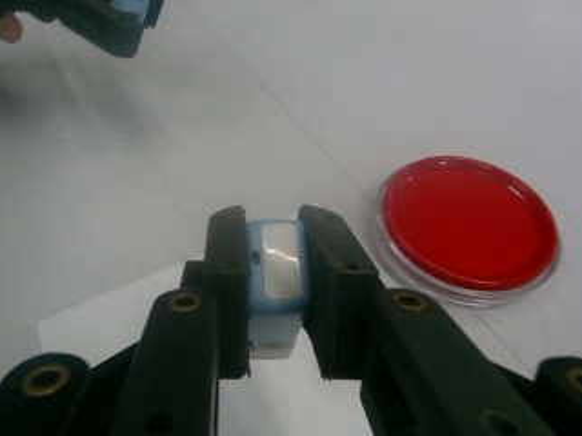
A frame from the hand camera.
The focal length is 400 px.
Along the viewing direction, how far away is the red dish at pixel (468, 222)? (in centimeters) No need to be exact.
Somewhere near 18cm.
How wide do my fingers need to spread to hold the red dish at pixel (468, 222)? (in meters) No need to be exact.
0.08m wide.
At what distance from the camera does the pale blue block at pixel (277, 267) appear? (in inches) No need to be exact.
4in or so.
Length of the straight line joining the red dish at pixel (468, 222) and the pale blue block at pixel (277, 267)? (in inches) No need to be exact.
Best guess: 5in.
